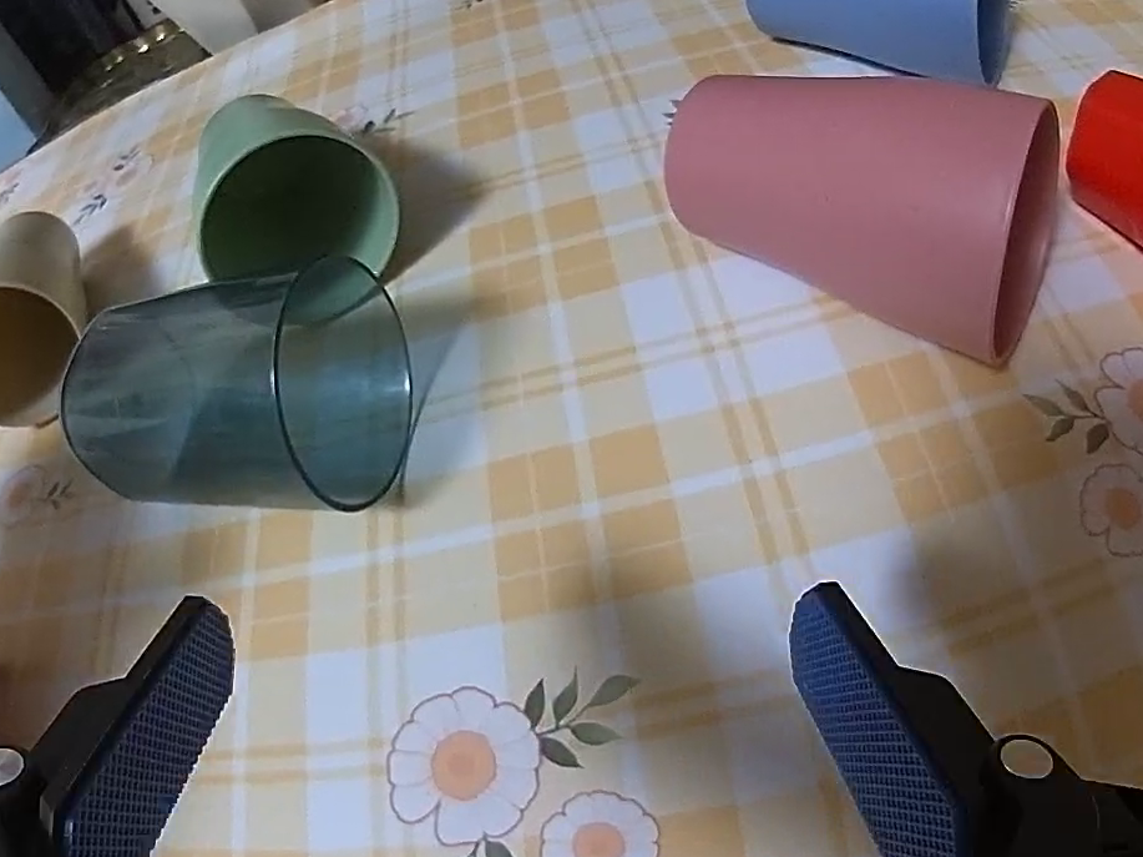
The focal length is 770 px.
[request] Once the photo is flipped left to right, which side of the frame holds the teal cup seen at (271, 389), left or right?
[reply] right
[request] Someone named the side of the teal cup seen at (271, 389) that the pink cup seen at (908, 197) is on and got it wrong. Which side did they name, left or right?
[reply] left
